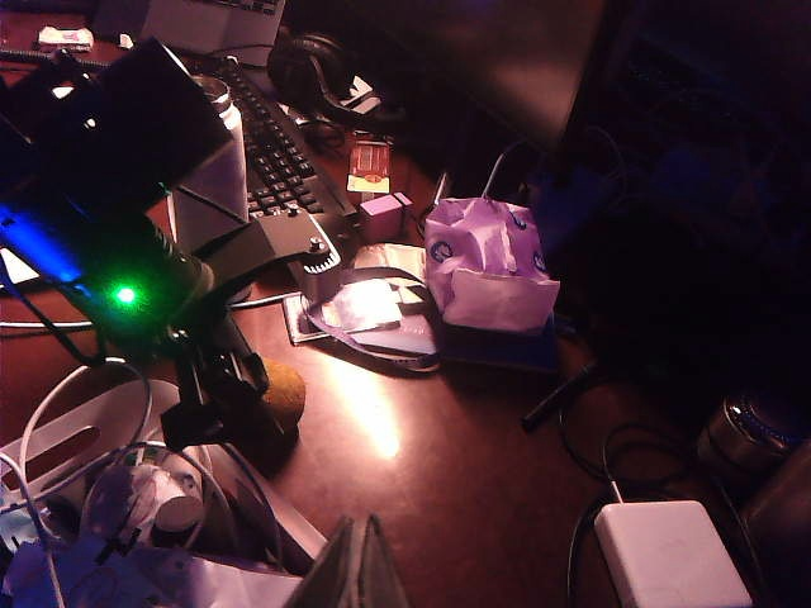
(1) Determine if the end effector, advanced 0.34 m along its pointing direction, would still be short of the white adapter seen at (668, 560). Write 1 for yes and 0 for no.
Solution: 0
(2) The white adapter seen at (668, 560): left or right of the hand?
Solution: Right
